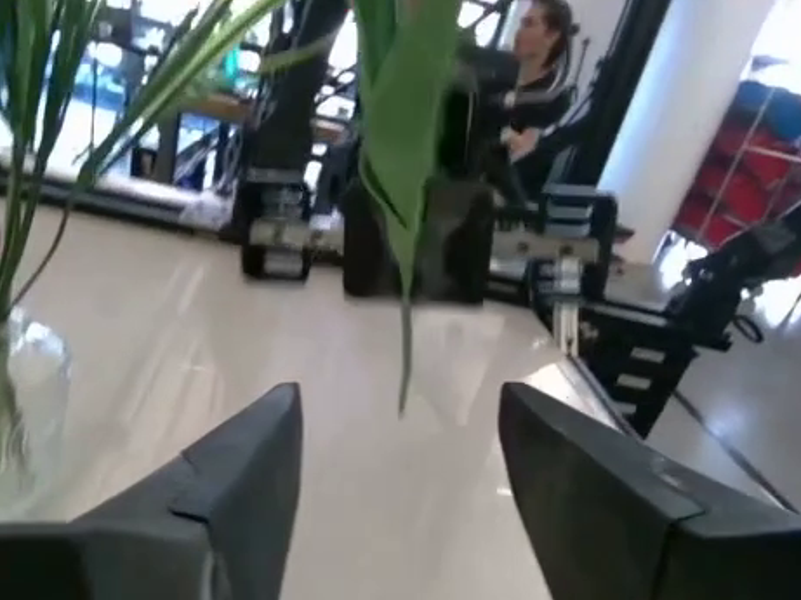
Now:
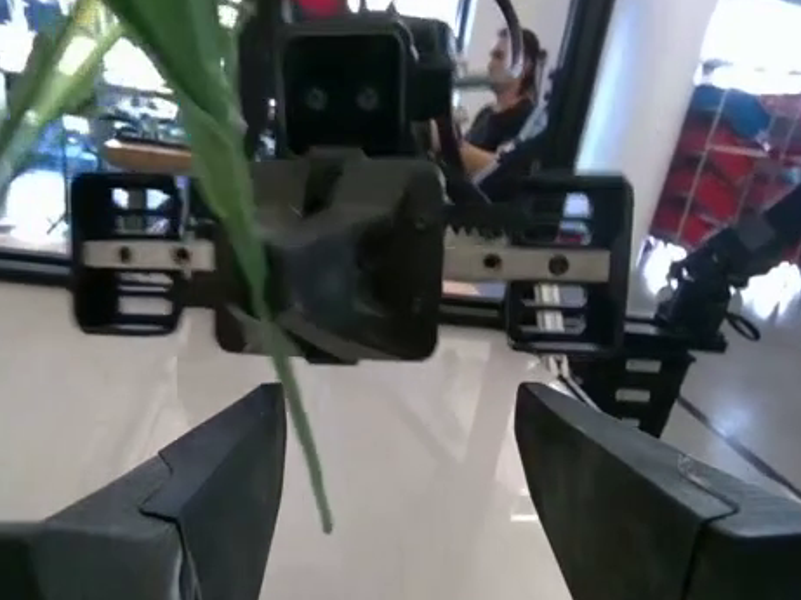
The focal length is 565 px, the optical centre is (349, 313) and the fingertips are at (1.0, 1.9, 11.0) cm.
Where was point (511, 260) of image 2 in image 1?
[534, 246]
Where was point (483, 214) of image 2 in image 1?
[520, 213]
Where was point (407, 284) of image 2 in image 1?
[467, 266]
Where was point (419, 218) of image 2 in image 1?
[479, 224]
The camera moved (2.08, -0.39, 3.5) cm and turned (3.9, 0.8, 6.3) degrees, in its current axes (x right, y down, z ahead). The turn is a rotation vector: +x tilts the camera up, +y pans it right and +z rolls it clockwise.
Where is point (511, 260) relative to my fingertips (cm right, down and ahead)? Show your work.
Same point in image 1: (534, 246)
Lens distortion: small
Without the rotation = (534, 246) rotated by (-3.9, -0.8, -6.3) degrees = (518, 266)
Shift in x = 518 - 511 = 7 px, too small to triangulate
Depth by eye: about 18.2 cm
Right of the camera = (x - centre x) * depth / focal length = (511 - 349) * 18.2 / 565 = 5.2 cm
Down from the camera = (y - centre y) * depth / focal length = (260 - 313) * 18.2 / 565 = -1.7 cm
Offset = (right, down, depth) - fingertips = (5.2, -1.7, 18.2) - (1.0, 1.9, 11.0) = (4.2, -3.6, 7.2) cm
If I closed now, would that point be between the fingertips? no
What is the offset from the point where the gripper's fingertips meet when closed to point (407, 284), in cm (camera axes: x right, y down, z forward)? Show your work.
Same point in image 1: (467, 266)
Lens distortion: small
Without the rotation = (467, 266) rotated by (-3.9, -0.8, -6.3) degrees = (455, 292)
Shift in x = 455 - 407 = 48 px
Pixels from centre = 455 - 349 = 106 px
Depth = (focal length * move right - pixels from centre * move ahead) / shift = (565 * 2.08 - 106 * 3.5) / 48 = (1175.2 - 371) / 48 = 804.2 / 48 = 16.8 cm
Right of the camera = (x - centre x) * depth / focal length = (407 - 349) * 16.8 / 565 = 1.7 cm
Down from the camera = (y - centre y) * depth / focal length = (284 - 313) * 16.8 / 565 = -0.9 cm
Offset = (right, down, depth) - fingertips = (1.7, -0.9, 16.8) - (1.0, 1.9, 11.0) = (0.7, -2.8, 5.8) cm
If I closed now, would that point be between the fingertips? no
